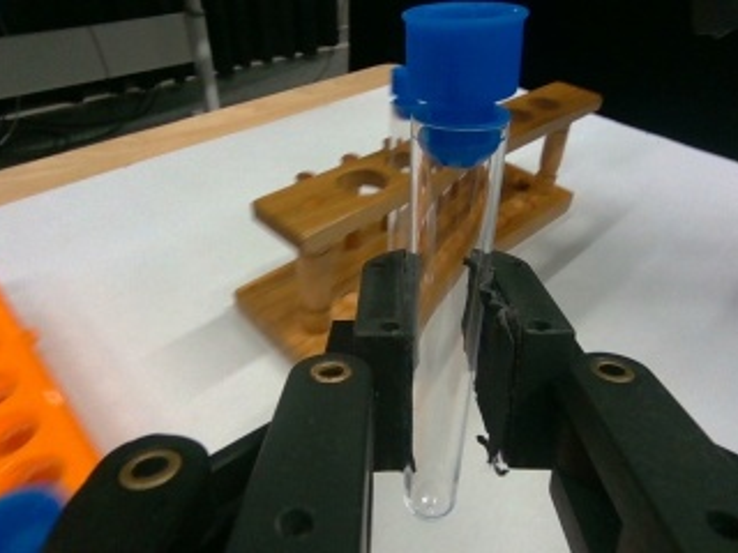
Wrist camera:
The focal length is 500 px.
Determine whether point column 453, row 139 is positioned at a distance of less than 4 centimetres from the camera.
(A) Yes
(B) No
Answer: B
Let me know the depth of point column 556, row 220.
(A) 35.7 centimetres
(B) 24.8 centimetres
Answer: A
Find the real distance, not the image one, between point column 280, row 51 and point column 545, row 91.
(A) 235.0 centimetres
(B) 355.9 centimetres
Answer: A
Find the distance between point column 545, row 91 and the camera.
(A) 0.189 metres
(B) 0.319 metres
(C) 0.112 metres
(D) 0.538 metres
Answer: B
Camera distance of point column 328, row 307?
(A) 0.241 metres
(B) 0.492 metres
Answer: A
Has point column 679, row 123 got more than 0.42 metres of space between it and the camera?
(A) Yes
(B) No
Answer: A
